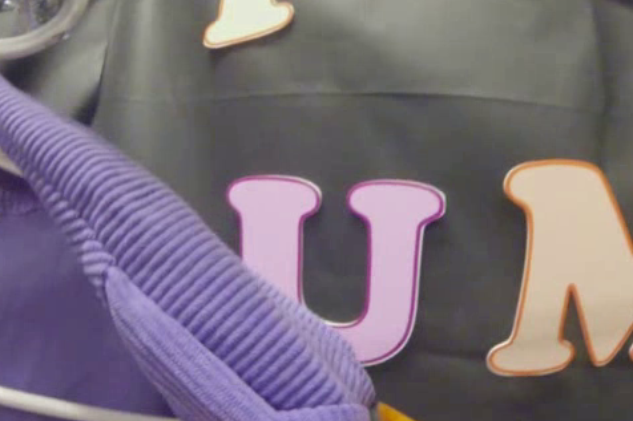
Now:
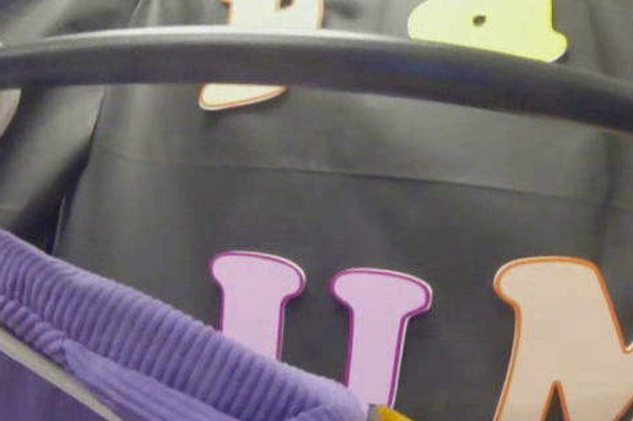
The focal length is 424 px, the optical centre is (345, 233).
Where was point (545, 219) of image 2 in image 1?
[548, 127]
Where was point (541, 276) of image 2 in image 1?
[548, 178]
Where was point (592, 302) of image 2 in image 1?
[599, 203]
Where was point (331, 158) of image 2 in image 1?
[338, 81]
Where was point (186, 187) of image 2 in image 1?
[198, 121]
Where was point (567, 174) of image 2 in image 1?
[565, 86]
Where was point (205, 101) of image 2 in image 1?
[209, 40]
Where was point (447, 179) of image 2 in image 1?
[451, 94]
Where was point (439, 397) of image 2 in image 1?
[459, 303]
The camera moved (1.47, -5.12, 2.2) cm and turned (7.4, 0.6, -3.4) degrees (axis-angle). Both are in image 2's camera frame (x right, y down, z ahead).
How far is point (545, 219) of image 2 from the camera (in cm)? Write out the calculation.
In image 1: (548, 127)
Lens distortion: too large to triangulate
Estimated depth ≈ 45.3 cm
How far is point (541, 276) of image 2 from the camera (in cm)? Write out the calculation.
In image 1: (548, 178)
Lens distortion: too large to triangulate
Estimated depth ≈ 42.2 cm
